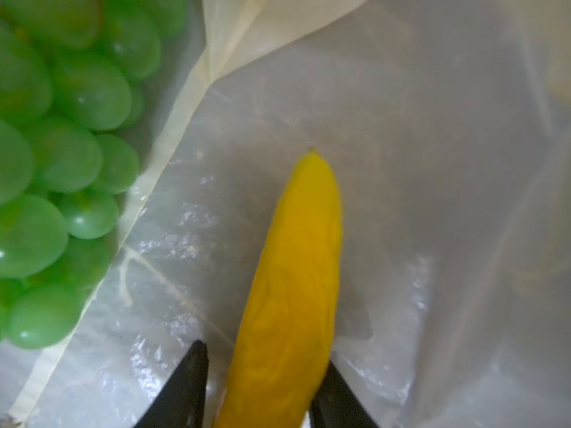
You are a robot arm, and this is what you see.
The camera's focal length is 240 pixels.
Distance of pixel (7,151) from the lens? It's 4.2 cm away.
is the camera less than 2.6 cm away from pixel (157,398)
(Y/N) N
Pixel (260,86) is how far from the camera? 8.9 cm, roughly.
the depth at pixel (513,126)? It's roughly 9.5 cm from the lens.
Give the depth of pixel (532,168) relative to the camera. I'd estimate 9.7 cm.
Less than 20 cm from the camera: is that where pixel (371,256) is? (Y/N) Y
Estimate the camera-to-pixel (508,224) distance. Maybe 9.9 cm.
